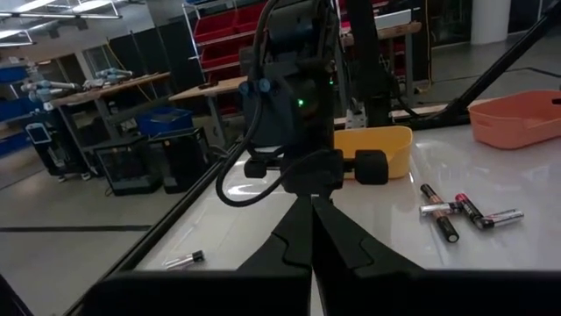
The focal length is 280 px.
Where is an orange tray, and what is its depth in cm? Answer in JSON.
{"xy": [517, 119], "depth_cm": 44.7}
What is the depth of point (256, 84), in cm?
26.8
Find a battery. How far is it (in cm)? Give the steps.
Position in the image: (501, 219)
Edges: (476, 225), (522, 213)
Span in pixels = √((522 - 476)² + (225 - 213)²) = 48 px
Actual span ≈ 5.6 cm
Depth = focal length · actual span / span in pixels = 280 · 5.6 / 48 = 32.7 cm
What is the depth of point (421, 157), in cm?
52.0
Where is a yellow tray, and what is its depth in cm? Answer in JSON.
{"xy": [390, 139], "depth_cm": 53.2}
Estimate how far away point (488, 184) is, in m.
0.407
